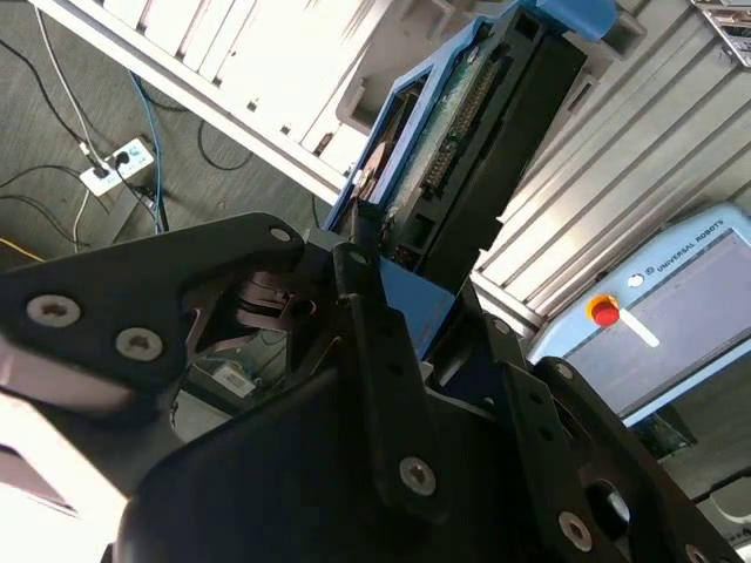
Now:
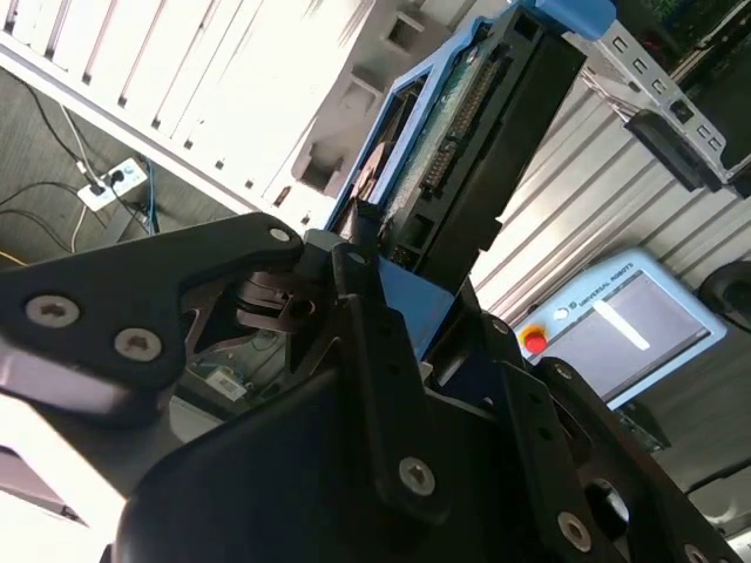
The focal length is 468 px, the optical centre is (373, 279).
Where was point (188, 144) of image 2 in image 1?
[216, 82]
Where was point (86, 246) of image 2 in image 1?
[88, 235]
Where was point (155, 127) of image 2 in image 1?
[179, 59]
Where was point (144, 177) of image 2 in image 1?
[151, 159]
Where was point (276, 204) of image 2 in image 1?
[316, 154]
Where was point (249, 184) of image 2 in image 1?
[285, 130]
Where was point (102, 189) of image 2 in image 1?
[106, 172]
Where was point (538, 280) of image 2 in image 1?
[607, 244]
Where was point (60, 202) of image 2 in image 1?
[61, 186]
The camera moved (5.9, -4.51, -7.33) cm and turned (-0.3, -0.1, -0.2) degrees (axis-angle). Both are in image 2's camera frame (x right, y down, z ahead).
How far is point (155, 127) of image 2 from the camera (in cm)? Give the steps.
In image 1: (179, 59)
Lens distortion: small
With the camera's turn undone = (179, 59) rotated by (0.3, 0.1, 0.2) degrees = (180, 55)
Parallax in y = 55 - 127 = -72 px
Pixels from centre = 55 - 279 = -224 px
Depth = (focal length × move down - pixels from centre × move ahead) / parallax = (468 × (-4.51) - (-224) × (-7.33)) / (-72) = (-2110.68 - 1641.92) / (-72) = -3752.6 / (-72) = 52.1 cm
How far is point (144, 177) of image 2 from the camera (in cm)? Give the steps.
In image 1: (151, 159)
Lens distortion: small
With the camera's turn undone = (151, 159) rotated by (0.3, 0.1, 0.2) degrees = (152, 156)
Parallax in y = 156 - 177 = -21 px
Pixels from centre = 156 - 279 = -123 px
Depth = (focal length × move down - pixels from centre × move ahead) / parallax = (468 × (-4.51) - (-123) × (-7.33)) / (-21) = (-2110.68 - 901.59) / (-21) = -3012.27 / (-21) = 143.4 cm
